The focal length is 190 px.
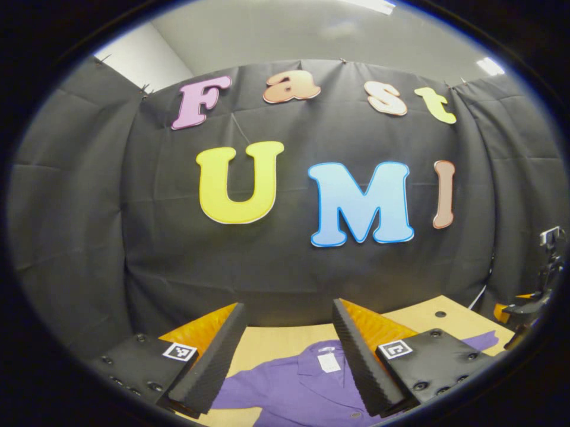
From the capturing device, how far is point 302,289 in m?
0.641

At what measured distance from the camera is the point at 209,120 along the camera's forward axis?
0.746 meters

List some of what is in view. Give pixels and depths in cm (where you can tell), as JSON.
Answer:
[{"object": "purple collared shirt", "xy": [295, 386]}, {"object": "light wooden table", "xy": [276, 343], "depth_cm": 51.5}]

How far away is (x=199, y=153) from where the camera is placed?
28.71 inches

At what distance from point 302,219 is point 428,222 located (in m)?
0.548

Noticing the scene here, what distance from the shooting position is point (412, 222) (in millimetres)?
639

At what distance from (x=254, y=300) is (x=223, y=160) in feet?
2.067

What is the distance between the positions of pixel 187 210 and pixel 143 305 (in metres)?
0.637

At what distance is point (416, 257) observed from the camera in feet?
2.098

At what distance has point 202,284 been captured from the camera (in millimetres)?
653

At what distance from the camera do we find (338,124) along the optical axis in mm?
664

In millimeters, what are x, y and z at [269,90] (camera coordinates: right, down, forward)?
(-79, -683, 742)

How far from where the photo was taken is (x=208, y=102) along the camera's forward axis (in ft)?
2.571

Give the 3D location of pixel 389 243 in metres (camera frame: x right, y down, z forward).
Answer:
(0.397, 0.128, 0.639)

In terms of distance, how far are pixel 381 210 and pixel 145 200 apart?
0.999 metres
